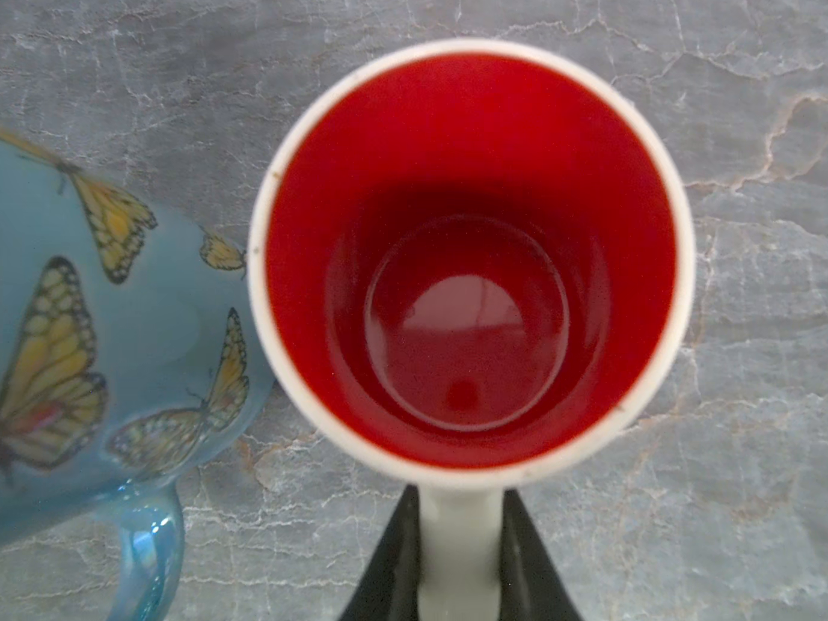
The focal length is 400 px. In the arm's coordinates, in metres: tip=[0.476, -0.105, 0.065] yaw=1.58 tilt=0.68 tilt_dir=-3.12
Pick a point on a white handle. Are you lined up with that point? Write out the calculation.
White handle: pixel (459, 537)
Where the gripper would land if it went straight down: (461, 493)
Offset right in the image ≈ 0.000 m
Offset up in the image ≈ -0.004 m
Image right, in the arm's axes = (cos(yaw), sin(yaw)) = (cos(1.58), sin(1.58)) = (-0.009, 1.000)
Image up, in the arm's axes = (-sin(yaw), cos(yaw)) = (-1.000, -0.009)
Move = offset right * image right + offset up * image up = 0.000 * (-0.009, 1.000) + (-0.004) * (-1.000, -0.009) = (0.004, 0.000) m
Target = tip + move = (0.476, -0.105) + (0.004, 0.000) = (0.480, -0.105) m
Length of the move = sqrt(0.004^2 + 0.000^2) = 0.004 m
Lined up (within 0.02 m)? 0.004 < 0.02, so yes
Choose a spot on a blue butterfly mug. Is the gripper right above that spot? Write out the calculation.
Blue butterfly mug: pixel (43, 306)
Where the gripper would land if it went straight down: (461, 493)
Offset right in the image ≈ -0.072 m
Offset up in the image ≈ 0.037 m
Image right, in the arm's axes = (cos(yaw), sin(yaw)) = (cos(1.58), sin(1.58)) = (-0.009, 1.000)
Image up, in the arm's axes = (-sin(yaw), cos(yaw)) = (-1.000, -0.009)
Move = offset right * image right + offset up * image up = -0.072 * (-0.009, 1.000) + 0.037 * (-1.000, -0.009) = (-0.036, -0.072) m
Target = tip + move = (0.476, -0.105) + (-0.036, -0.072) = (0.440, -0.177) m
Length of the move = sqrt((-0.036)^2 + (-0.072)^2) = 0.080 m
Lined up (within 0.02 m)? 0.080 >= 0.02, so no
